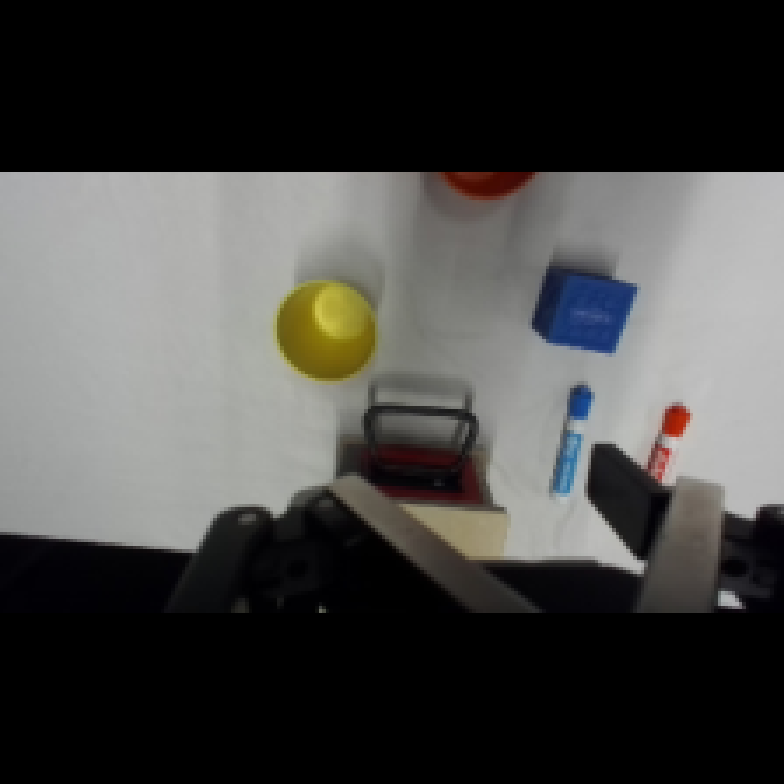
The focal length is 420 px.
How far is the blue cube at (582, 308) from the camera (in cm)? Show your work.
True span ≈ 5.7 cm
Opposite edges: (570, 346), (594, 273)
Span in pixels = √((594 - 570)² + (346 - 273)²) = 77 px
Depth = focal length · true span / span in pixels = 420 · 5.7 / 77 = 31.1 cm
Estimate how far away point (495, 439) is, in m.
0.428
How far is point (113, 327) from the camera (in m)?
0.409
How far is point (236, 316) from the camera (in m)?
0.398
